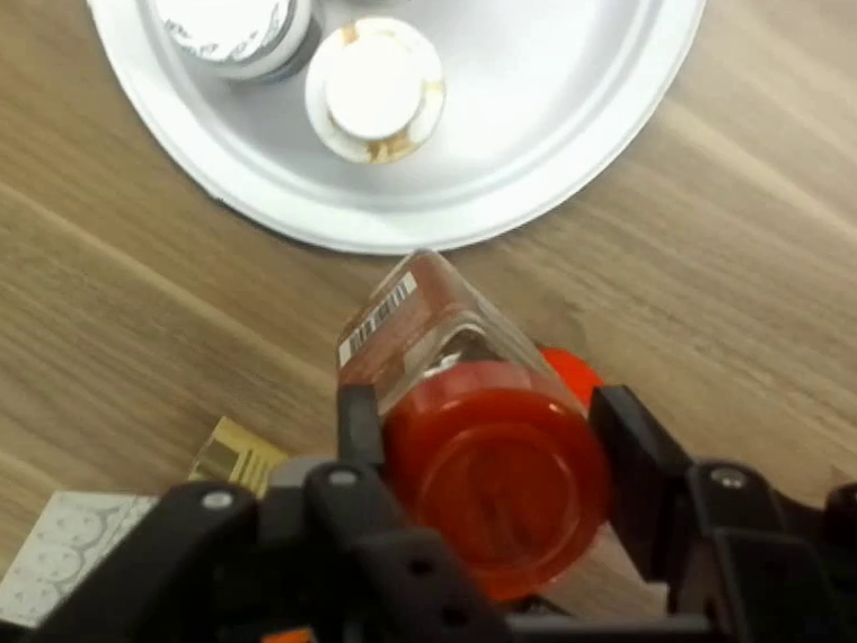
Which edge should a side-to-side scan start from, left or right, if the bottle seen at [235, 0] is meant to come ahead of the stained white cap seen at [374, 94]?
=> left
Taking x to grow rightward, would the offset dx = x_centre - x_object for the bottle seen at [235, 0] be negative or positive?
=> positive
